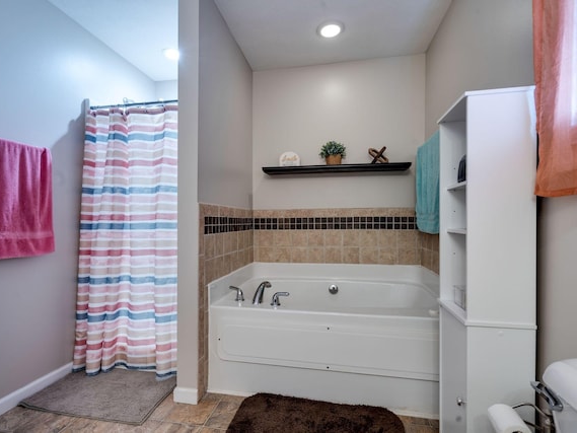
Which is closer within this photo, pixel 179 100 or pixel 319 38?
pixel 179 100

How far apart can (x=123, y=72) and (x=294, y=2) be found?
5.45 ft

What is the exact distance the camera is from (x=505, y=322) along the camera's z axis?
113cm

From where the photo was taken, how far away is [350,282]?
2.61 meters

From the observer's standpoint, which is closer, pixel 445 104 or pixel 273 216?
pixel 445 104

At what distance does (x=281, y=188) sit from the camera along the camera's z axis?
2.81 m

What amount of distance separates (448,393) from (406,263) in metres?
1.36

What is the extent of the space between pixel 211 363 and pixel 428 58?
2915 mm

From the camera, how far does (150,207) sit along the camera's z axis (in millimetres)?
2054

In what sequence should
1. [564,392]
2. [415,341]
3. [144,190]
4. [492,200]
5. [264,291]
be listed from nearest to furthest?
[564,392] < [492,200] < [415,341] < [144,190] < [264,291]

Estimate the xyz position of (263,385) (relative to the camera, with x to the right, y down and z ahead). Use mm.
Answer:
(-162, 1063, 1833)

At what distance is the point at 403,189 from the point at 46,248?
9.04 ft

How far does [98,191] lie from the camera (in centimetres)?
213

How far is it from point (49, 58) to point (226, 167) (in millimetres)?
1368

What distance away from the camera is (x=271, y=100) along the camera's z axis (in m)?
2.82

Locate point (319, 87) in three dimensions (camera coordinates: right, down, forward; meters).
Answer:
(0.29, -1.20, 2.75)

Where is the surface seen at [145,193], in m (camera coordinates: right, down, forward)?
(-1.03, -0.17, 2.06)

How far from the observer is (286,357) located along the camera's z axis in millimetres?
1796

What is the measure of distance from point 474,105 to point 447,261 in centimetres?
70

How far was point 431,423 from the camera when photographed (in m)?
1.62

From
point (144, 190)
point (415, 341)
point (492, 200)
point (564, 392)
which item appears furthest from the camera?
point (144, 190)

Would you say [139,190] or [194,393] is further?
[139,190]

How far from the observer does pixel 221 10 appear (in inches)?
80.0
